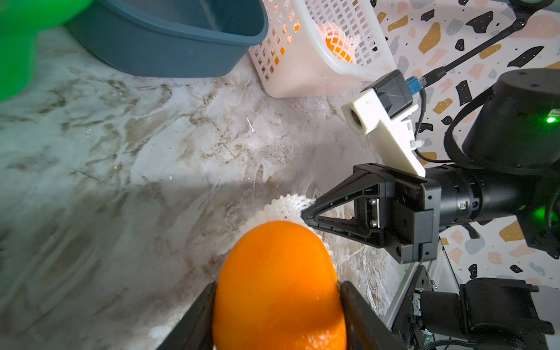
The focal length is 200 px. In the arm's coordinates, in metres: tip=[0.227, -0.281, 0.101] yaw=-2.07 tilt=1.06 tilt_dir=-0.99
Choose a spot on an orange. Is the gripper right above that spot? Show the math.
Orange: at (278, 263)
Where the gripper would land: (277, 293)
Offset right in the picture ≈ -0.011 m
Offset up in the picture ≈ 0.012 m
Picture right, in the arm's axes = (cos(yaw), sin(yaw)) = (cos(-2.07), sin(-2.07)) = (-0.479, -0.878)
Picture up, in the arm's axes = (-sin(yaw), cos(yaw)) = (0.878, -0.479)
Move = offset right · picture right + offset up · picture up = -0.011 · (-0.479, -0.878) + 0.012 · (0.878, -0.479) = (0.016, 0.004) m
Goal = tip + move = (0.227, -0.281) + (0.016, 0.004) = (0.243, -0.277) m
Length of the move = √(0.016² + 0.004²) = 0.016 m
Lined up (within 0.02 m)? 0.016 < 0.02, so yes
